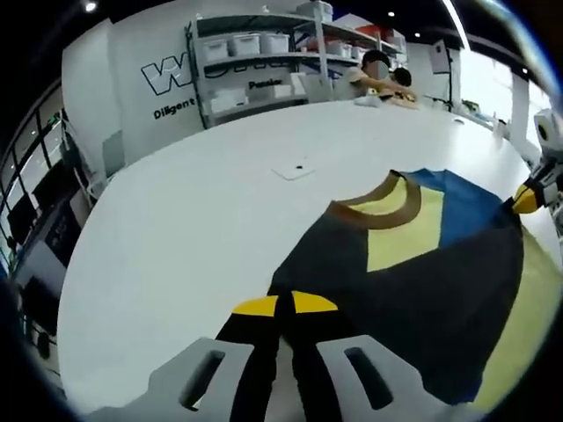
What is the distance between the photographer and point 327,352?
56mm

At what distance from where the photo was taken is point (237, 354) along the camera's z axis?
0.166 ft

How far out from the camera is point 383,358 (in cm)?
4.4
